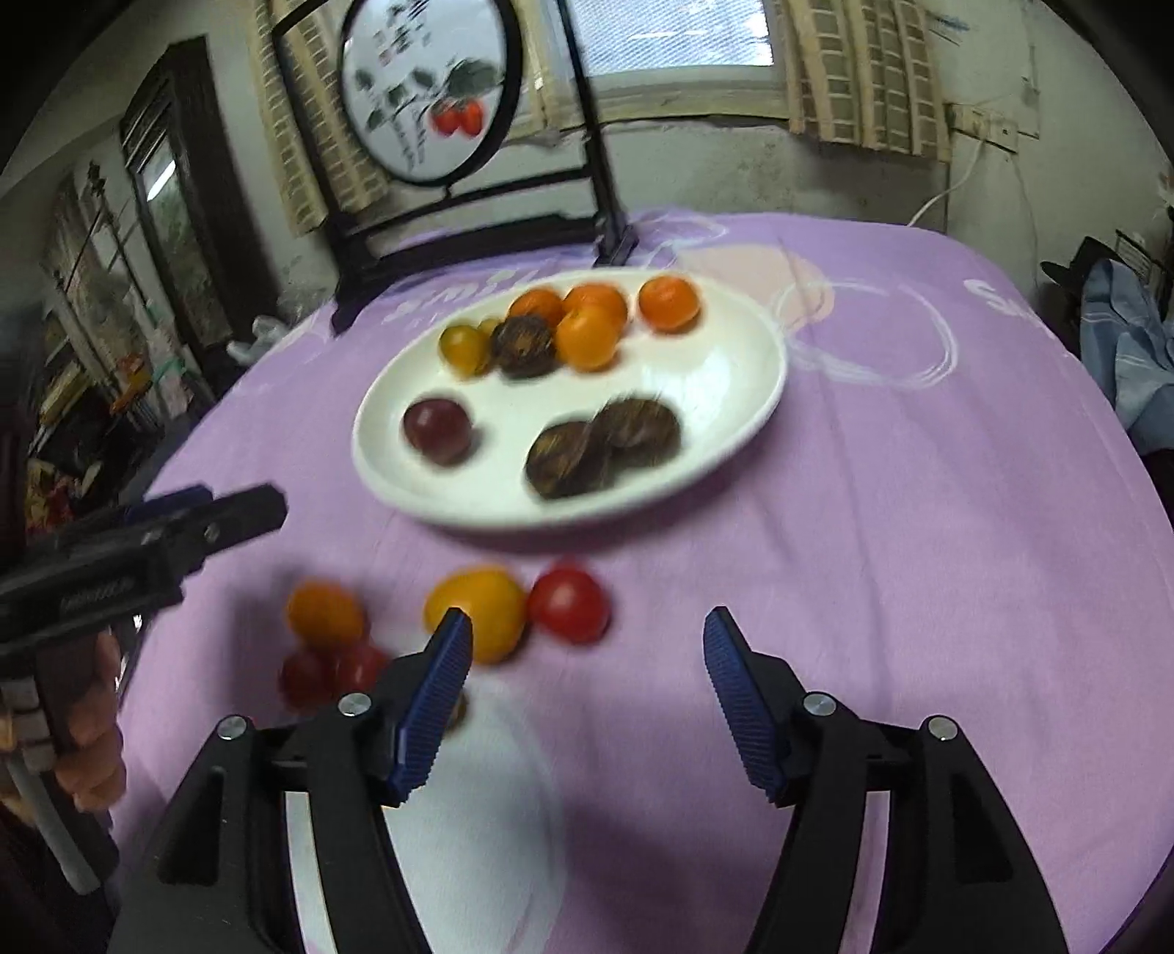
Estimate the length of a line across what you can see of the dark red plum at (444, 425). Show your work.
Real size: about 3.3 cm
Edge pixels: (418, 451), (463, 407)
Size in the image = sqrt((463 - 418)^2 + (451 - 407)^2) = 63 px
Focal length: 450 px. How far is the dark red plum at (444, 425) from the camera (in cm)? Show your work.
Depth = focal length * real size / size in the image = 450 * 3.3 / 63 = 23.6 cm
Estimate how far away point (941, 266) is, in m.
0.300
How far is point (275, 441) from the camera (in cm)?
32.1
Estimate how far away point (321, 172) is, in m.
0.367
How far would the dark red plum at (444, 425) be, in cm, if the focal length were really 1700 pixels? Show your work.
Depth = focal length * real size / size in the image = 1700 * 3.3 / 63 = 89.0 cm
